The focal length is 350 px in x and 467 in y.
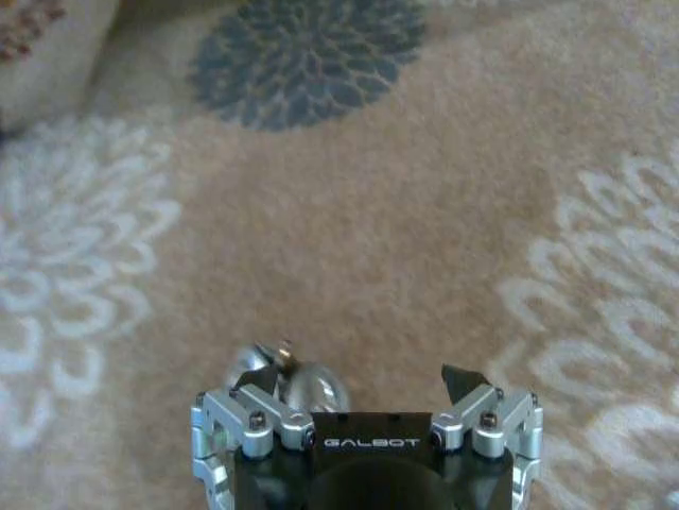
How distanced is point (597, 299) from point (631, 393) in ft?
0.19

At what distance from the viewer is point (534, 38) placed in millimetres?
448

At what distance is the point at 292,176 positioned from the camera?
1.251 feet

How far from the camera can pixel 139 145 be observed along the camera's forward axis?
0.45m

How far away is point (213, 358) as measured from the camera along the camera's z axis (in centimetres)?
28.4

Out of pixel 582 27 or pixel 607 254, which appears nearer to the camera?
pixel 607 254

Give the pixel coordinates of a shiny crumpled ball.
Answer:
[292,384]

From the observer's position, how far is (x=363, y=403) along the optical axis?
25.0 centimetres

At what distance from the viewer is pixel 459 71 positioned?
43.6 centimetres

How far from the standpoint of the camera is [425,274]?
0.971ft

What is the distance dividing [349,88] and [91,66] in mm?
467

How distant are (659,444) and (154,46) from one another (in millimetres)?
745

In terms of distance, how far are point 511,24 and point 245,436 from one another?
527 mm

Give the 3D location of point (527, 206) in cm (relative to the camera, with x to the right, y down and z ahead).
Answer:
(17.2, -3.7, 31.7)

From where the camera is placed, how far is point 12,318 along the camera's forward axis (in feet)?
1.09

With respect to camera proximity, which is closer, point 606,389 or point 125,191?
point 606,389

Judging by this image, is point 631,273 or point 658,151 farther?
point 658,151

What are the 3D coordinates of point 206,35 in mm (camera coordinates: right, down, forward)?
(-234, -288, 587)
